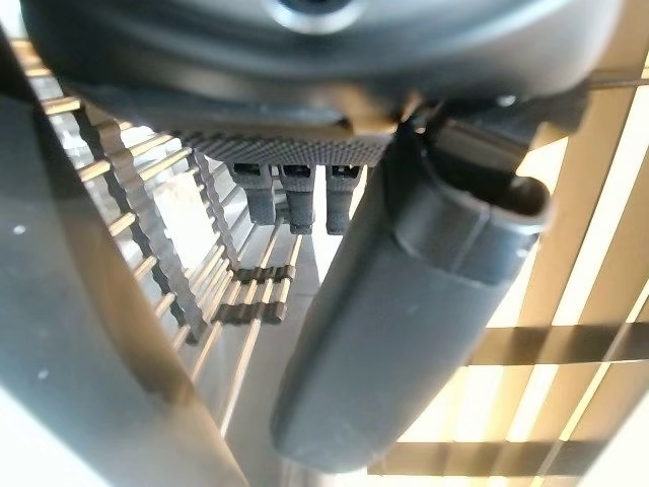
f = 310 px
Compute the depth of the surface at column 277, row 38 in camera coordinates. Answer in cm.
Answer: 4 cm
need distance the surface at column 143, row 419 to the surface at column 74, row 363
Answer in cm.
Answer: 3 cm
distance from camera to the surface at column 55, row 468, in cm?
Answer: 6 cm
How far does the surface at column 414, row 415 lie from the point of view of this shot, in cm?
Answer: 7 cm
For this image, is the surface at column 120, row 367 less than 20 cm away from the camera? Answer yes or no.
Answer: yes
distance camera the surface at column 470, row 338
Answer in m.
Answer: 0.06 m
